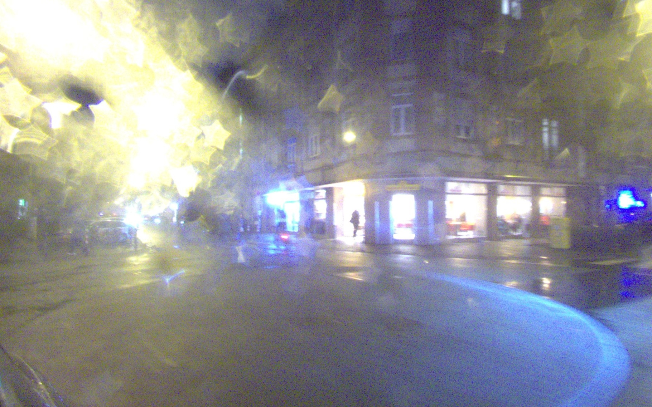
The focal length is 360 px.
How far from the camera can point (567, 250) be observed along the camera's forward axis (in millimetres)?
14025

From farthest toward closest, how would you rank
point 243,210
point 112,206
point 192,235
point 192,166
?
point 112,206 > point 192,166 > point 243,210 > point 192,235

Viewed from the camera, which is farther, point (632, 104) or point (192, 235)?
point (192, 235)

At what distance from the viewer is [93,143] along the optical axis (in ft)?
53.2

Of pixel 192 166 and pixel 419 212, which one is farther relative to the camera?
pixel 192 166

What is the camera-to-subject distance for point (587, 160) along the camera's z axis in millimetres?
23930

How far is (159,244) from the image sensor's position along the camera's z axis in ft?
78.5

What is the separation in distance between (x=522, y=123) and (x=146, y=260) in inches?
808

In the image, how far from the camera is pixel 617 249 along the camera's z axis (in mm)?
13462

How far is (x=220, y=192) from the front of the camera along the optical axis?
45.7 metres

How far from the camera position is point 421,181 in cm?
1655

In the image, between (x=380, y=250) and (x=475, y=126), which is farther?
(x=475, y=126)

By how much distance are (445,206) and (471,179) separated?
5.68 feet

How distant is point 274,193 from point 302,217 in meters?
2.86

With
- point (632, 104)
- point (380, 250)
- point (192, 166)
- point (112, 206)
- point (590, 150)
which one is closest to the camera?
point (380, 250)

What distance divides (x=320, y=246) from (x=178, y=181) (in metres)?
63.1

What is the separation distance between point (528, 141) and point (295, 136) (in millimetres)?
14669

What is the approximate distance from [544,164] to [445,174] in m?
9.45

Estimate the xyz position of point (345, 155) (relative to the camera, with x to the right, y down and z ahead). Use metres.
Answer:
(1.10, -2.58, 19.82)

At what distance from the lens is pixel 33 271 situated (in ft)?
36.0

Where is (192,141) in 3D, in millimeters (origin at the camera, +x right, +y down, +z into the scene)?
(-23673, -10723, 63286)

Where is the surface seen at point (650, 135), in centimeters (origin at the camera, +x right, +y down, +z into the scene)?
(2532, -517, 2809)

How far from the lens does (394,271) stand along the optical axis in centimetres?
1677
